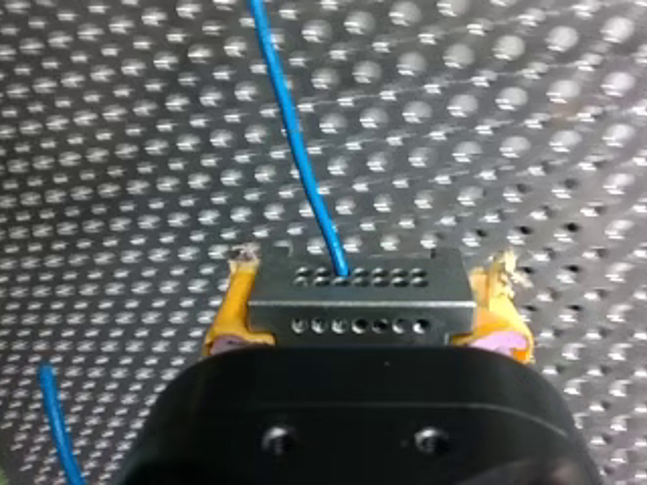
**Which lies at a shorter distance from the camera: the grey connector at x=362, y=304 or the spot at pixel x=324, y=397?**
the spot at pixel x=324, y=397

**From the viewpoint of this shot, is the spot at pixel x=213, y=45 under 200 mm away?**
no

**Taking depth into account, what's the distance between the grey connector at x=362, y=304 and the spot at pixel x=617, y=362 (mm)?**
around 203 mm

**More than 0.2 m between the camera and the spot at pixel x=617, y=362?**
yes

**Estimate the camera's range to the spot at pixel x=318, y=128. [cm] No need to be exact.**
around 28 cm

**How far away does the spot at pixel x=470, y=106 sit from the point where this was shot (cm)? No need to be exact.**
around 25 cm

